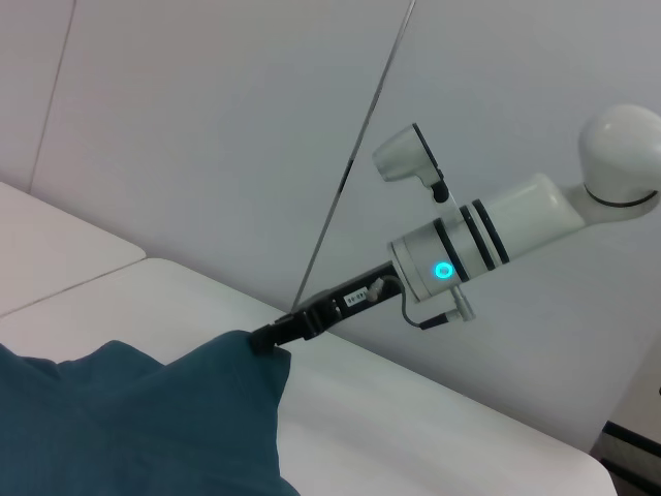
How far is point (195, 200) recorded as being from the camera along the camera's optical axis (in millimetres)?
786

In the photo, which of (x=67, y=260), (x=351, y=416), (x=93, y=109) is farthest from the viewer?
(x=93, y=109)

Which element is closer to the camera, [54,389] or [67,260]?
[54,389]

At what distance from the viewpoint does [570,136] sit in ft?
2.22

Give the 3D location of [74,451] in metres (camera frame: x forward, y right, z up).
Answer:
(0.414, -0.162, -0.130)

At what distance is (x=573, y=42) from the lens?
2.145ft

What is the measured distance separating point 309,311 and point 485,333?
300mm

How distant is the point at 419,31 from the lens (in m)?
0.69

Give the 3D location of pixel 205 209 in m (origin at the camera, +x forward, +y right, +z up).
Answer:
(0.786, -0.148, 0.053)

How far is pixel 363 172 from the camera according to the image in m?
0.73

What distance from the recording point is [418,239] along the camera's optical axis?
0.48 m

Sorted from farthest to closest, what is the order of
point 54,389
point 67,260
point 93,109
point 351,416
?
point 93,109, point 67,260, point 351,416, point 54,389

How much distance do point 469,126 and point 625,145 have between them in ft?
0.96

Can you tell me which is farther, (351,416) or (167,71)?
(167,71)

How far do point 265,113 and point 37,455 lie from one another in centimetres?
46.4

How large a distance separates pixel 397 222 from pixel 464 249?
0.28 meters

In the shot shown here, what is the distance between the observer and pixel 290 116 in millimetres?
737

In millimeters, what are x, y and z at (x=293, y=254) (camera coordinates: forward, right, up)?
(774, -37, -4)

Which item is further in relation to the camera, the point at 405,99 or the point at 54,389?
the point at 405,99

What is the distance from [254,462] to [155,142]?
0.46 meters

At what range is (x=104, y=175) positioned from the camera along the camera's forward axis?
0.81m

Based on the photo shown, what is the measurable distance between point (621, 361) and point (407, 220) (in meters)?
0.28

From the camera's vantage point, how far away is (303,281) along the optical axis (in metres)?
0.78
